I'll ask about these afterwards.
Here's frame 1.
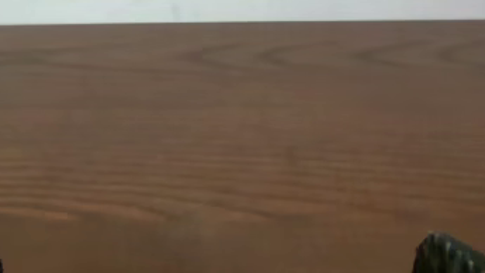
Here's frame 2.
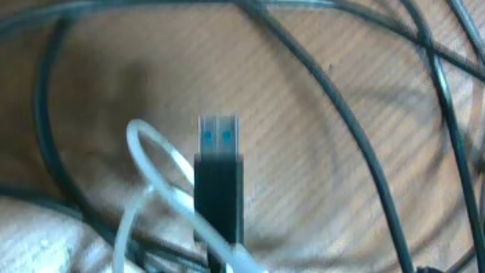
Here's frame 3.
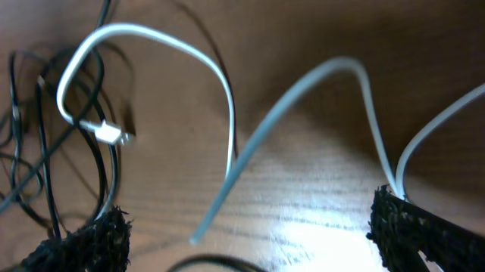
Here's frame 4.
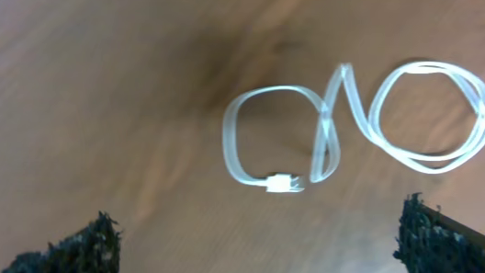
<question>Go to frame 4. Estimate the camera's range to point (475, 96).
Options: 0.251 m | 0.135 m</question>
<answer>0.251 m</answer>
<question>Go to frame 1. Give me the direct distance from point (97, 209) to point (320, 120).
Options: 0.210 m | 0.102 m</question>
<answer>0.210 m</answer>
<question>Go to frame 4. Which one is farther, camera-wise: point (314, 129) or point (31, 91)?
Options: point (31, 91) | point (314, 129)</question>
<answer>point (31, 91)</answer>
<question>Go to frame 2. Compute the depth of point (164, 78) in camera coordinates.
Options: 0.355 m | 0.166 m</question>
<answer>0.166 m</answer>
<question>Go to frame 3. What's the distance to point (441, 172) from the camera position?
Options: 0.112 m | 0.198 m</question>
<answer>0.112 m</answer>
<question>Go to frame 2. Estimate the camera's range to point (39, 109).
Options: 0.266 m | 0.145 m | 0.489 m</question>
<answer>0.145 m</answer>
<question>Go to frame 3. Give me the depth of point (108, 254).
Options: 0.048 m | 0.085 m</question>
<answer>0.085 m</answer>
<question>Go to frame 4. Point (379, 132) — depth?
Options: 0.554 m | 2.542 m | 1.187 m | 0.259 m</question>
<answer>0.259 m</answer>
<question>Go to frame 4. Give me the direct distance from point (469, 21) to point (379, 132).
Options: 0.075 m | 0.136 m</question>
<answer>0.136 m</answer>
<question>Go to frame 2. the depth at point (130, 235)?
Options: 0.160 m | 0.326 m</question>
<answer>0.160 m</answer>
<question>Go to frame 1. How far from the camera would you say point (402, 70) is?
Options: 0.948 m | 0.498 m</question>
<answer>0.498 m</answer>
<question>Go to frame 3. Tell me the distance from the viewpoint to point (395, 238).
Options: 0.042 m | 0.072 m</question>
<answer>0.072 m</answer>
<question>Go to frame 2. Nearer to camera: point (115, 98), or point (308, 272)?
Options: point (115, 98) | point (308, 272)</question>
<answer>point (115, 98)</answer>
